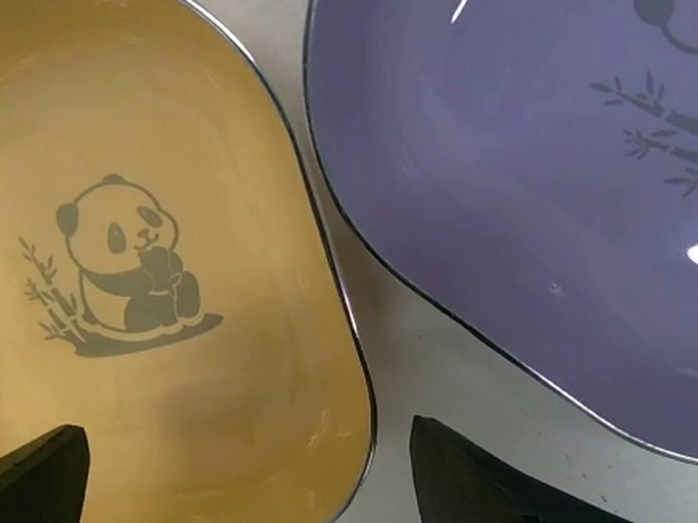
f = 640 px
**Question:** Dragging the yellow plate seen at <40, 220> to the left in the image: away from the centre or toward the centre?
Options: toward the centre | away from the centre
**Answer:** away from the centre

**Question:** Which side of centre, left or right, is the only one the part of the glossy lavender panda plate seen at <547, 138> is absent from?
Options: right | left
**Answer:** left

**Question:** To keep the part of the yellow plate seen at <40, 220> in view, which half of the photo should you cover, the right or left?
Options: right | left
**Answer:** right

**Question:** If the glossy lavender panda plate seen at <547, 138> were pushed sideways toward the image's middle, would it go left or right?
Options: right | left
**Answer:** left

